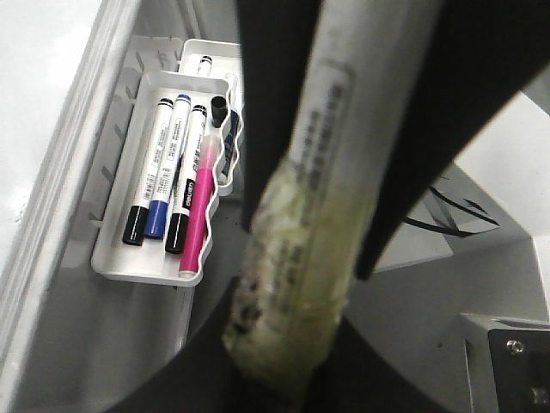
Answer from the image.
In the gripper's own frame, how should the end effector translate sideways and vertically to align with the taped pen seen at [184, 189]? Left by 7.5 cm; down by 5.7 cm
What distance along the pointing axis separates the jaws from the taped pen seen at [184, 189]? About 24.8 cm
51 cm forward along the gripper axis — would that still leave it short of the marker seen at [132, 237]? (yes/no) No
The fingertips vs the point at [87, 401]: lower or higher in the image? Higher
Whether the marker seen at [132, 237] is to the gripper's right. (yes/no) No
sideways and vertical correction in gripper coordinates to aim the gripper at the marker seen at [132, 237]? Left by 11.5 cm; down by 8.9 cm
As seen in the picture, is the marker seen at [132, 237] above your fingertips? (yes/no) Yes
